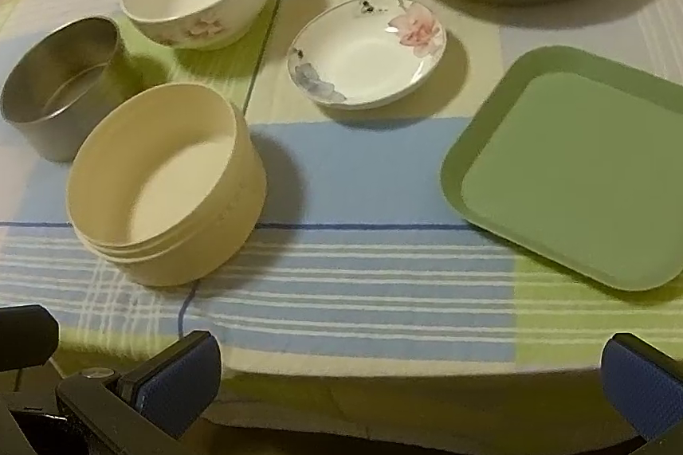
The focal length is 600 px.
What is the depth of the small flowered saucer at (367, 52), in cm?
39.5
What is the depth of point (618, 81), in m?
0.342
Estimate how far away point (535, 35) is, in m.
0.386
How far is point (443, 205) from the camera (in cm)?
32.2
